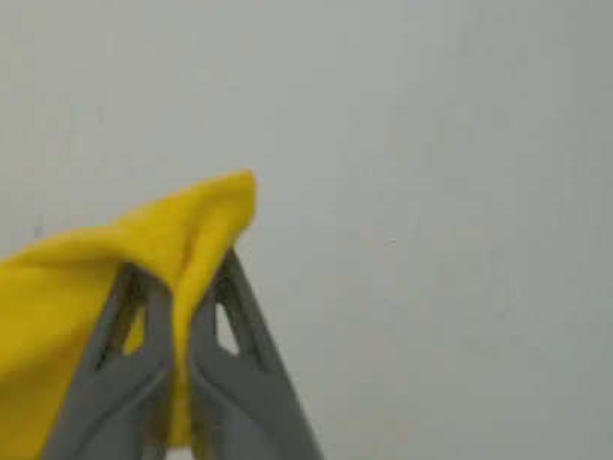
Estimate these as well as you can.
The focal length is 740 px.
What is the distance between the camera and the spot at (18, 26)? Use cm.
38.7
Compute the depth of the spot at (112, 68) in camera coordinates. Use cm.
40.5
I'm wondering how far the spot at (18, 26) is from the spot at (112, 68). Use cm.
5.6
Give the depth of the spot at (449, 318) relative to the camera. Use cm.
51.4
